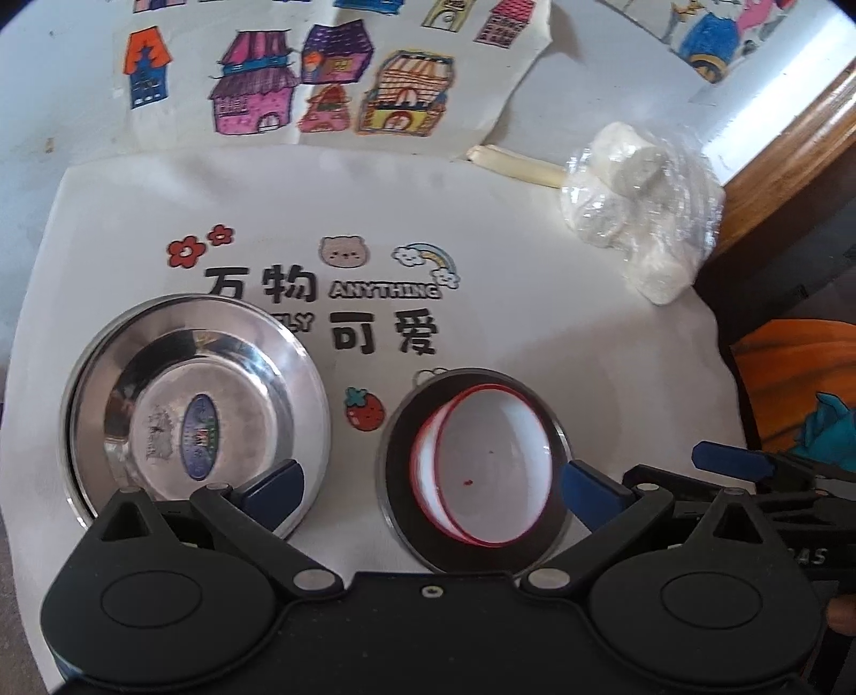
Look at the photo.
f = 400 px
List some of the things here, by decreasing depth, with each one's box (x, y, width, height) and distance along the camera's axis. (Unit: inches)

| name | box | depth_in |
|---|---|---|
| clear plastic bag | [560, 122, 164, 183] | 13.6 |
| white cup | [410, 384, 143, 163] | 9.4 |
| stainless steel plate | [62, 295, 268, 241] | 8.2 |
| dark round plate | [377, 368, 194, 206] | 7.5 |

